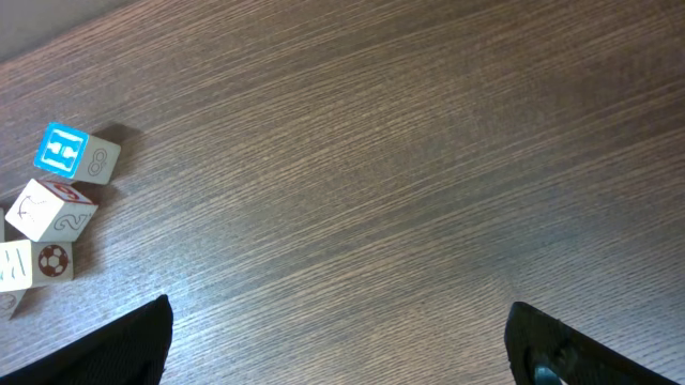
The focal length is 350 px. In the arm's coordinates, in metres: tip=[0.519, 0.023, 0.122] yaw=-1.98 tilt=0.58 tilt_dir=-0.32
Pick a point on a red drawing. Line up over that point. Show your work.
Red drawing: at (54, 258)
Where the gripper would land: (351, 275)
Error right in the picture ≈ -0.193 m
Error up in the picture ≈ 0.010 m
Picture right, in the arm's axes = (cos(yaw), sin(yaw)) = (cos(-1.98), sin(-1.98)) = (-0.398, -0.917)
Picture up, in the arm's axes = (-sin(yaw), cos(yaw)) = (0.917, -0.398)
Move = error right × picture right + error up × picture up = -0.193 × (-0.398, -0.917) + 0.010 × (0.917, -0.398) = (0.086, 0.173) m
Target = tip + move = (0.519, 0.023) + (0.086, 0.173) = (0.605, 0.196) m
Distance to move = √(0.086² + 0.173²) = 0.193 m
Lined up to begin with (within 0.02 m)? 0.193 ≥ 0.02, so no
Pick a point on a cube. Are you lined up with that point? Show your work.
Cube: at (77, 155)
Where the gripper would land: (351, 275)
Error right in the picture ≈ -0.171 m
Error up in the picture ≈ 0.074 m
Picture right, in the arm's axes = (cos(yaw), sin(yaw)) = (cos(-1.98), sin(-1.98)) = (-0.398, -0.917)
Picture up, in the arm's axes = (-sin(yaw), cos(yaw)) = (0.917, -0.398)
Move = error right × picture right + error up × picture up = -0.171 × (-0.398, -0.917) + 0.074 × (0.917, -0.398) = (0.136, 0.127) m
Target = tip + move = (0.519, 0.023) + (0.136, 0.127) = (0.655, 0.150) m
Distance to move = √(0.136² + 0.127²) = 0.186 m
Lined up (within 0.02 m)? 0.186 ≥ 0.02, so no
